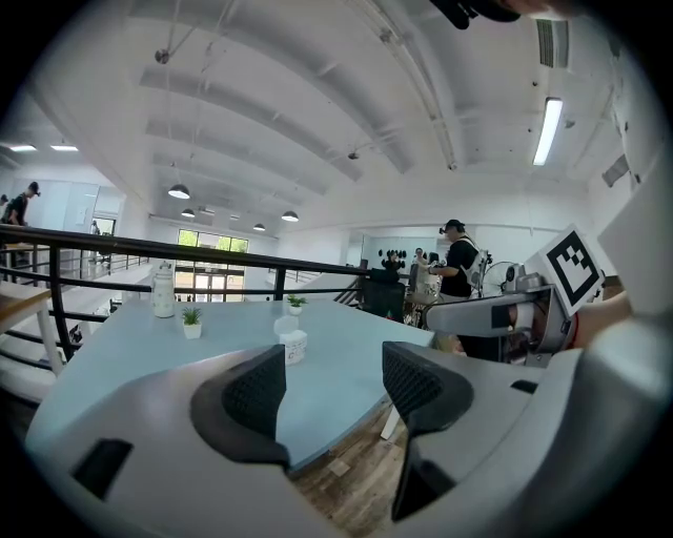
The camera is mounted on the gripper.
The distance from the camera to the surface at x=325, y=183 is 478 cm.
Relative to the camera, the surface at x=413, y=275 sits at a depth of 326 cm.
The segment joining the surface at x=452, y=329 and the surface at x=409, y=203 has a length of 400 cm.
Measured from the camera, the surface at x=196, y=218 is 452 cm away.
Relative to the camera, the surface at x=317, y=147 is deeper than the surface at x=452, y=329 by 311 cm.
In camera coordinates, the surface at x=409, y=203 has a depth of 342 cm.
Relative to the camera, the surface at x=390, y=204 sits at a depth of 373 cm.
